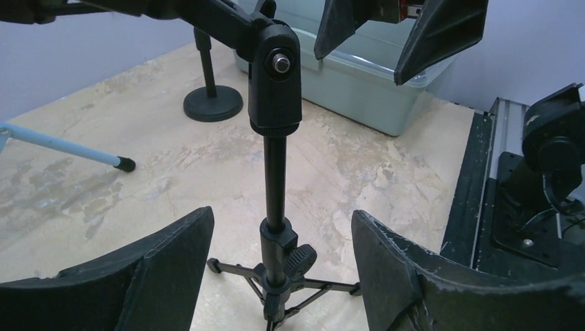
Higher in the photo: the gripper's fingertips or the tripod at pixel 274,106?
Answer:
In the photo, the tripod at pixel 274,106 appears higher than the gripper's fingertips.
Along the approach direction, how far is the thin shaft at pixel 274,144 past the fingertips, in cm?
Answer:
About 1.3cm along the axis.
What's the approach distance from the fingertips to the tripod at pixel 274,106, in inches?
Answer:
Approximately 0.4in.
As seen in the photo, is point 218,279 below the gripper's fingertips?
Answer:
Yes.
